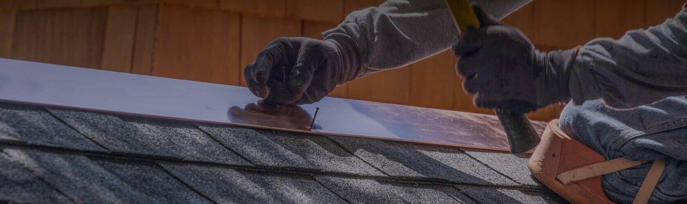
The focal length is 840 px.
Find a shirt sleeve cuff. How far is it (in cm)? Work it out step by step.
Position in the image: (582, 80)
Edge pixels: (580, 48), (584, 101)
Apparent size = sqrt((584 - 580)^2 + (101 - 48)^2) = 53 px
True size: about 8.0 cm
Distance = focal length * true size / apparent size = 840 * 8.0 / 53 = 126.8 cm
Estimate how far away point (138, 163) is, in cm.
110.7
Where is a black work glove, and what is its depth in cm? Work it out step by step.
Position in the image: (510, 67)
Edge pixels: (453, 45), (569, 94)
Apparent size = sqrt((569 - 453)^2 + (94 - 45)^2) = 126 px
True size: about 19.2 cm
Distance = focal length * true size / apparent size = 840 * 19.2 / 126 = 128.0 cm
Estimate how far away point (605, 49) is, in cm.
126.0
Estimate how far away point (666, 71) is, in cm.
122.4
